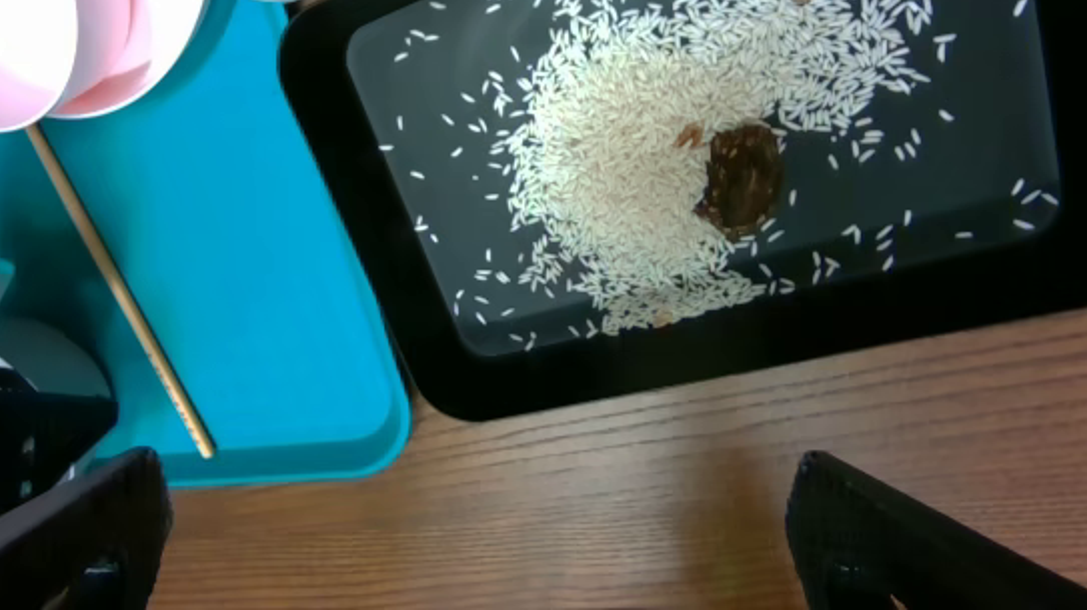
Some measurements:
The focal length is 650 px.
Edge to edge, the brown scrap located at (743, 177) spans 2.7 centimetres.
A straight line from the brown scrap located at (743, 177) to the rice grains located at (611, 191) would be 5.4 centimetres long.
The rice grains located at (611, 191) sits 27.5 centimetres from the camera.
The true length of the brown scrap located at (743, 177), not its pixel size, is 4.5 centimetres.
